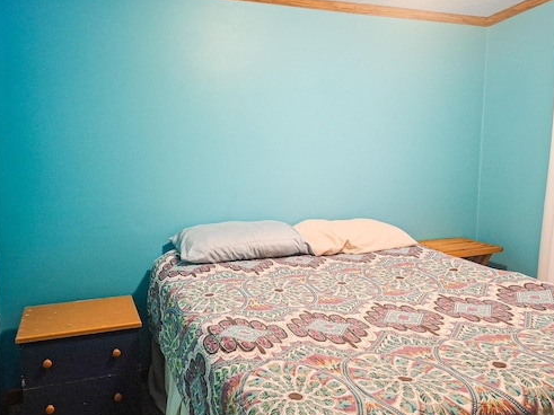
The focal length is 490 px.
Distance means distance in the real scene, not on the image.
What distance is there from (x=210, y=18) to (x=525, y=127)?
7.13ft

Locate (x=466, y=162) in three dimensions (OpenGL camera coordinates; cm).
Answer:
(142, 33, -363)

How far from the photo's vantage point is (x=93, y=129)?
2.82 meters

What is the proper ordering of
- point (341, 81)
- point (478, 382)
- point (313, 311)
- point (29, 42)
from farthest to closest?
point (341, 81), point (29, 42), point (313, 311), point (478, 382)

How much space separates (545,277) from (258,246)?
5.75ft

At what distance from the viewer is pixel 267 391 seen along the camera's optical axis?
1313 mm

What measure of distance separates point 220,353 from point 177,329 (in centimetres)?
49

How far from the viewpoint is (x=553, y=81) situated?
301 cm

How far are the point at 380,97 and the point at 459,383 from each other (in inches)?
94.5

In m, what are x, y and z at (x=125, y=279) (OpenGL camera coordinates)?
(-0.88, -0.42, -2.94)

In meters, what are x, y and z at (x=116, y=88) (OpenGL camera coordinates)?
(-0.90, 0.67, -2.84)

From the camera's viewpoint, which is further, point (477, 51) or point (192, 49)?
point (477, 51)

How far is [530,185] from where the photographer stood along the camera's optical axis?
3.22m

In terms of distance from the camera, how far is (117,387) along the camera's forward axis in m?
2.43

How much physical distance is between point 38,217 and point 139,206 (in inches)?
20.7

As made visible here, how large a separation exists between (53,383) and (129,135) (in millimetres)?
1357

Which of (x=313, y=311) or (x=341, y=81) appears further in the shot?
(x=341, y=81)

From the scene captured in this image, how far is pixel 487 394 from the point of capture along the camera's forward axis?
1279mm

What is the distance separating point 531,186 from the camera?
10.5 feet

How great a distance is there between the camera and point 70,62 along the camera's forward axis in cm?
275

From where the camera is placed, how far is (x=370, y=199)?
343 cm

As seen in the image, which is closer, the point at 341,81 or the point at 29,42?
the point at 29,42

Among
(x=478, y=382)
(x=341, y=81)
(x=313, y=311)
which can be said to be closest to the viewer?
(x=478, y=382)
